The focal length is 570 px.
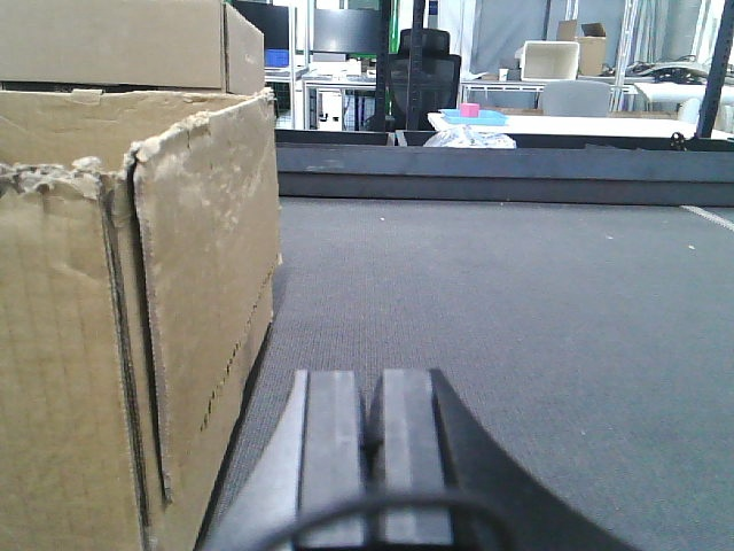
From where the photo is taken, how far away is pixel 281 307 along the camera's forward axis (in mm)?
542

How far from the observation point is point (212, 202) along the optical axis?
27.1 centimetres

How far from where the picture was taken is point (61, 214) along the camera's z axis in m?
0.169

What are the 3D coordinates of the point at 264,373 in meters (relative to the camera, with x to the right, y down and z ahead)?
(-0.077, 0.088, 0.430)

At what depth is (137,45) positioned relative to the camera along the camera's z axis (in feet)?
2.918

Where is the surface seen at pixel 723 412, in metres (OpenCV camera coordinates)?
(0.244, 0.107, 0.393)

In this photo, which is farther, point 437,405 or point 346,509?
point 437,405

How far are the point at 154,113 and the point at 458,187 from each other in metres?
0.559

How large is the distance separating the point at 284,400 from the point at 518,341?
0.207m

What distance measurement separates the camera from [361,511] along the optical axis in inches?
2.89

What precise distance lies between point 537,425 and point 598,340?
0.145 meters

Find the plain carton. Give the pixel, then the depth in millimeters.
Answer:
(137, 333), 191 millimeters

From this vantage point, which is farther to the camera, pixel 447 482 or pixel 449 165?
pixel 449 165

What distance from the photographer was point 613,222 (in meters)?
0.819

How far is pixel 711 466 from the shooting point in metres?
0.342

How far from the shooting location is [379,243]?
72.2 cm

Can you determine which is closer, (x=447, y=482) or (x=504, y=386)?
(x=447, y=482)

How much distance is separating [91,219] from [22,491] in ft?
0.364
